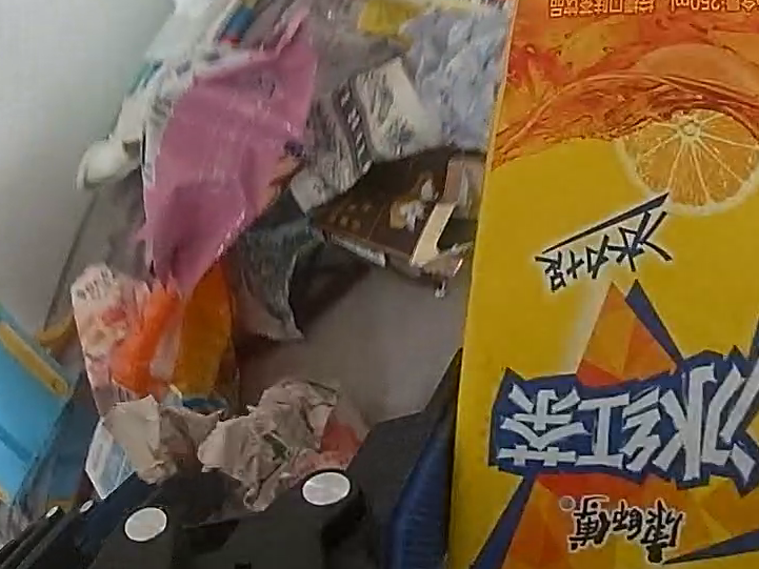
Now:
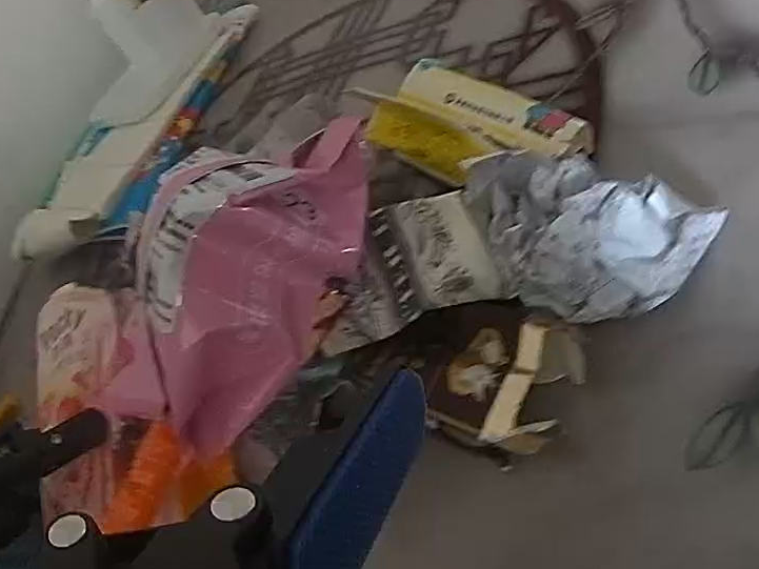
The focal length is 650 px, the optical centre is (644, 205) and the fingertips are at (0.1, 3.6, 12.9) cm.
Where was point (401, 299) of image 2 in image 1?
[358, 154]
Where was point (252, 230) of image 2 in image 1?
[213, 104]
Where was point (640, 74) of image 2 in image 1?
out of view
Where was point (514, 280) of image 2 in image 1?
[448, 127]
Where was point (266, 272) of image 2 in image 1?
[231, 139]
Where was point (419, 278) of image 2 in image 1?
[370, 134]
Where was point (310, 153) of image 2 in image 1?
[277, 41]
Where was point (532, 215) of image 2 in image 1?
[446, 61]
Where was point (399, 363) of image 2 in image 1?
[352, 209]
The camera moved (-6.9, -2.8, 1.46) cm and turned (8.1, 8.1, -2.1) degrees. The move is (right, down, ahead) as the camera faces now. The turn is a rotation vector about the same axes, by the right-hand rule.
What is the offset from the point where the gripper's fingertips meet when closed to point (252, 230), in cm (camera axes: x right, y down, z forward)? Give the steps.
Match in image 1: (213, 104)
Lens distortion: too large to triangulate
Estimated depth ≈ 17.9 cm
Right of the camera ≈ -12.4 cm
Down from the camera ≈ 0.8 cm
From the fingertips = (right, down, depth) - fingertips = (-12.4, 0.8, 17.9) - (0.1, 3.6, 12.9) = (-12.5, -2.8, 5.0) cm
Would closing now pinch that exact spot? no
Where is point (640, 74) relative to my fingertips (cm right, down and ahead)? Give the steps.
Match in image 1: out of view, so can't triangulate
Estimated depth ≈ 33.7 cm
Right of the camera = (x - centre x) × depth / focal length = (640 - 644) × 33.7 / 650 = -0.2 cm
Down from the camera = (y - centre y) × depth / focal length = (74 - 205) × 33.7 / 650 = -6.8 cm
From the fingertips = (right, down, depth) - fingertips = (-0.2, -6.8, 33.7) - (0.1, 3.6, 12.9) = (-0.3, -10.4, 20.8) cm
Would closing now pinch that exact spot? no
